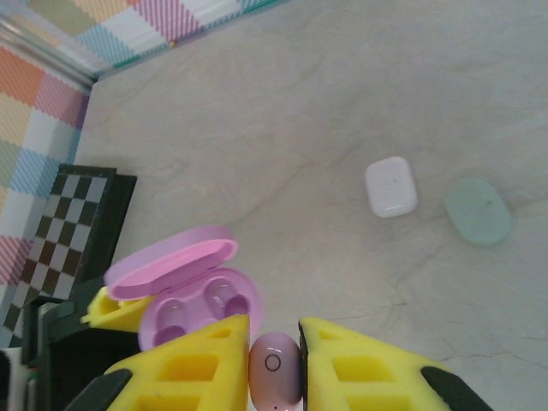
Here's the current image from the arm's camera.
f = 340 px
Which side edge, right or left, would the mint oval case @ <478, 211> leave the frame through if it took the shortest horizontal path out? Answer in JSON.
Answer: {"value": "right"}
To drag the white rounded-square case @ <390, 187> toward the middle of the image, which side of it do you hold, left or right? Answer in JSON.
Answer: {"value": "left"}
